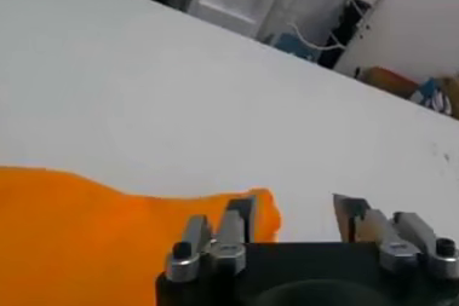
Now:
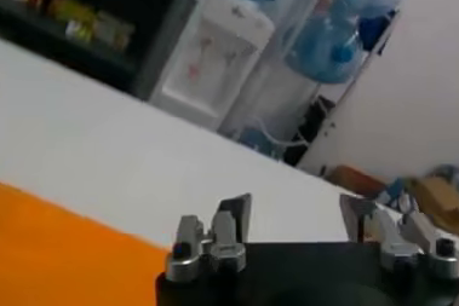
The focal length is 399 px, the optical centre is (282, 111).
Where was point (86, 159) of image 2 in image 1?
[176, 77]
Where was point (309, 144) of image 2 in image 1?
[344, 47]
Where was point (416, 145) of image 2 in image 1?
[451, 44]
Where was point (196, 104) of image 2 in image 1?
[234, 13]
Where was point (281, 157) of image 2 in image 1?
[317, 61]
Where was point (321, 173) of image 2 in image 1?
[356, 74]
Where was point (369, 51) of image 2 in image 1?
out of view
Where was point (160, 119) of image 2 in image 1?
[223, 36]
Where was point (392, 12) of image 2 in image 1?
out of view
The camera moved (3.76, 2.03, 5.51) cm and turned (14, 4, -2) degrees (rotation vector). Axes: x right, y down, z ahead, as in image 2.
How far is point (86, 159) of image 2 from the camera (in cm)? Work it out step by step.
Same point in image 1: (176, 77)
Lens distortion: small
Corrected for the turn = (176, 77) rotated by (-14, -4, 2) degrees = (144, 171)
Shift in x = 144 - 86 = 58 px
Pixels from centre = 144 - 282 = -138 px
Depth = (focal length * move right - pixels from centre * move ahead) / shift = (399 * 3.76 - (-138) * 5.51) / 58 = (1500.24 - (-760.38)) / 58 = 2260.62 / 58 = 39.0 cm
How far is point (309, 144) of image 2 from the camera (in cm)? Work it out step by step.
Same point in image 1: (344, 47)
Lens distortion: small
Corrected for the turn = (344, 47) rotated by (-14, -4, 2) degrees = (316, 147)
Shift in x = 316 - 309 = 7 px, too small to triangulate
Depth ~ 179.9 cm
